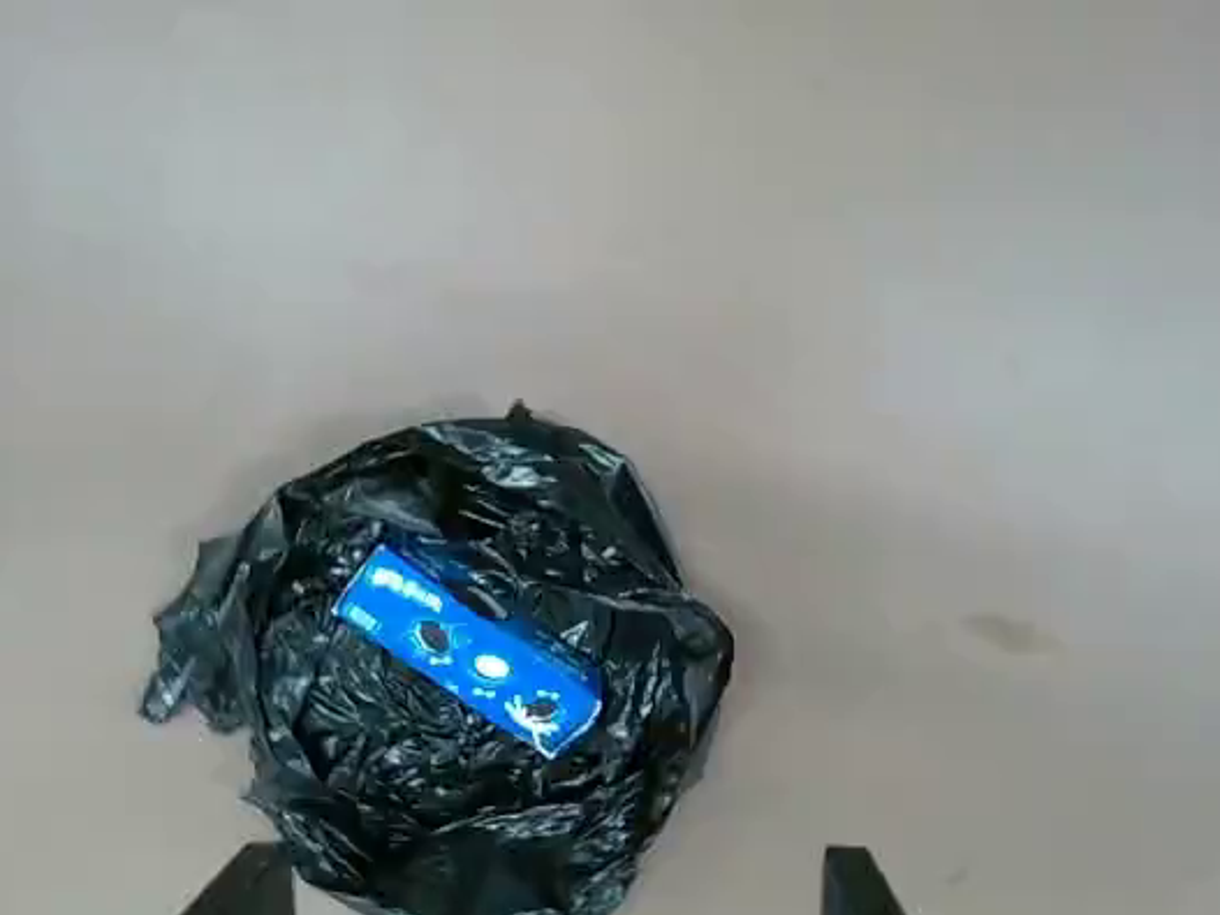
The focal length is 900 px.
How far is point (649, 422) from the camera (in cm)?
60.6
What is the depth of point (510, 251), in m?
0.572
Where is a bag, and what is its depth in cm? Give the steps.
Location: (429, 811)
Edge pixels: (285, 486), (644, 850)
Apparent size = √((644 - 285)² + (850 - 486)²) = 511 px
Actual size ≈ 34.3 cm
Depth = focal length · actual size / apparent size = 900 · 34.3 / 511 = 60.4 cm
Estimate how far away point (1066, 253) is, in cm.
59.7
